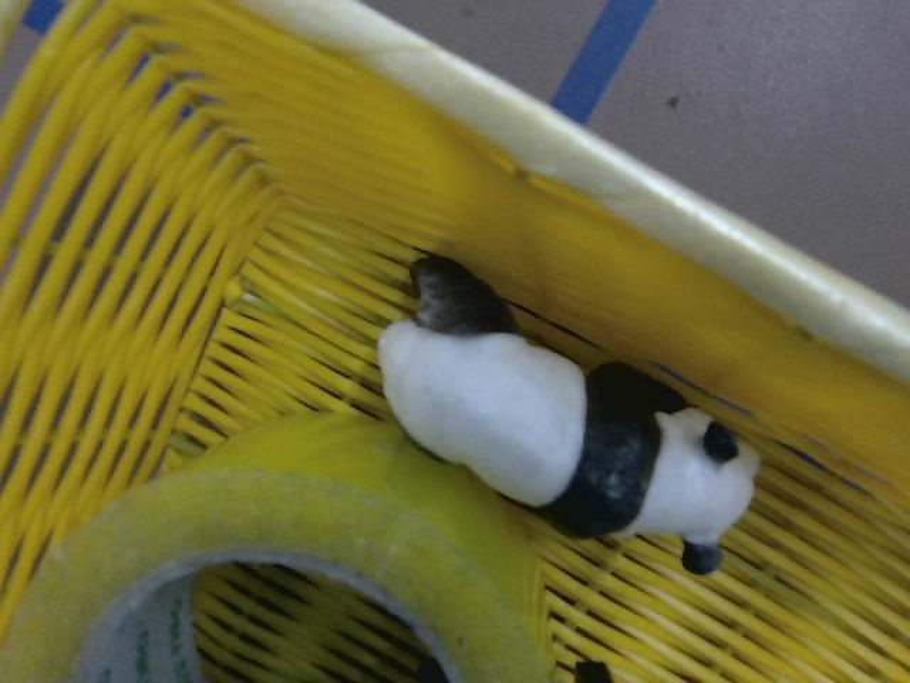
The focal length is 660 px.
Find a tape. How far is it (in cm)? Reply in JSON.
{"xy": [333, 497], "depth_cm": 11.7}
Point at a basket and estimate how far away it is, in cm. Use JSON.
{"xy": [232, 174], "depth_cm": 14.7}
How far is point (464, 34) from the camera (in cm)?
16.2
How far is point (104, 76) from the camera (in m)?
0.12
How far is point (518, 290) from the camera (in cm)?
15.2
